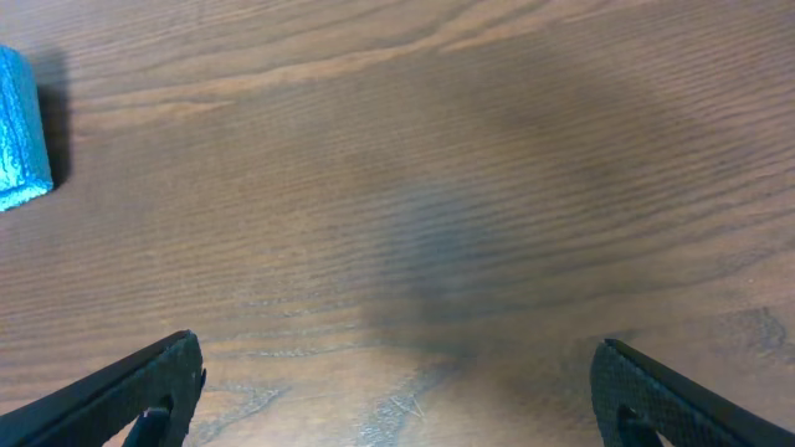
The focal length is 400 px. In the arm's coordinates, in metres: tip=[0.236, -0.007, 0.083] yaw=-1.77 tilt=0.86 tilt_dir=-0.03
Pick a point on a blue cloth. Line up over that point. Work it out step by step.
Blue cloth: at (26, 180)
Where the gripper would land: (433, 383)
Gap right in the picture ≈ -0.241 m
Gap up in the picture ≈ 0.112 m
Picture right, in the arm's axes = (cos(yaw), sin(yaw)) = (cos(-1.77), sin(-1.77)) = (-0.198, -0.980)
Picture up, in the arm's axes = (-sin(yaw), cos(yaw)) = (0.980, -0.198)
Move = gap right * picture right + gap up * picture up = -0.241 * (-0.198, -0.980) + 0.112 * (0.980, -0.198) = (0.157, 0.214) m
New position = tip + move = (0.236, -0.007) + (0.157, 0.214) = (0.393, 0.207) m
Length of the move = sqrt(0.157^2 + 0.214^2) = 0.265 m
Lined up already (within 0.02 m)? 0.265 >= 0.02, so no
